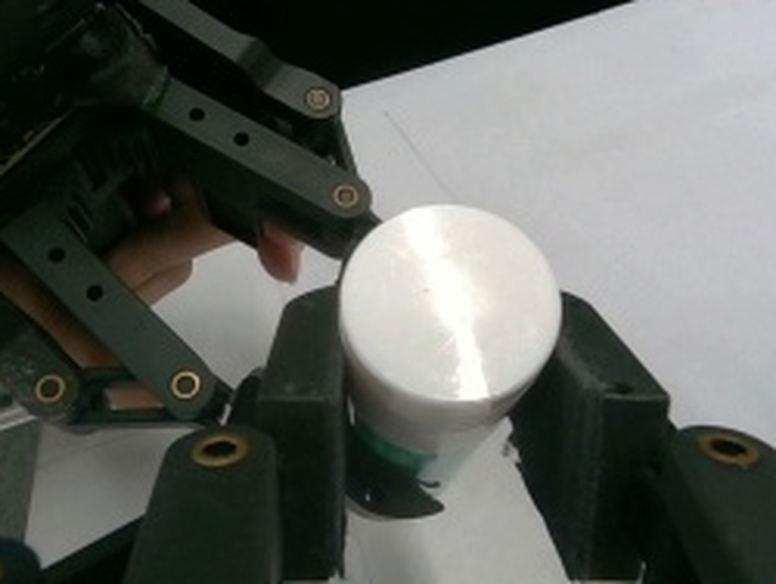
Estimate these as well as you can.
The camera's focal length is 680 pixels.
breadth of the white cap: 2.8 centimetres
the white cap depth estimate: 8.9 centimetres
